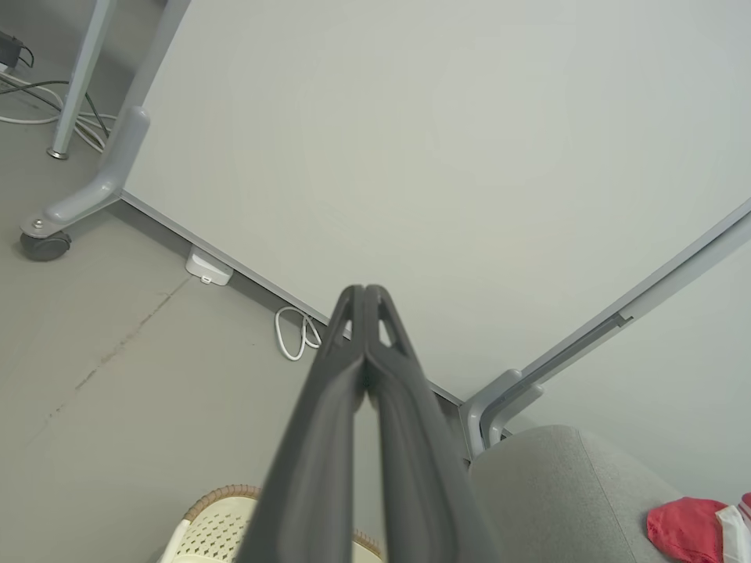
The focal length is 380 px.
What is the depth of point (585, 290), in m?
0.808
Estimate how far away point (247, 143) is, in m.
0.693
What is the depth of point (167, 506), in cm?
49.2
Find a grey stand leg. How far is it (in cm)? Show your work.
Pixel: (43, 239)
Opposite edges: (28, 256), (148, 125)
Span in the image = √((148 - 28)² + (256 - 125)²) = 178 px
Physical span ≈ 29.7 cm
Distance = focal length · physical span / span in the image = 380 · 29.7 / 178 = 63.4 cm
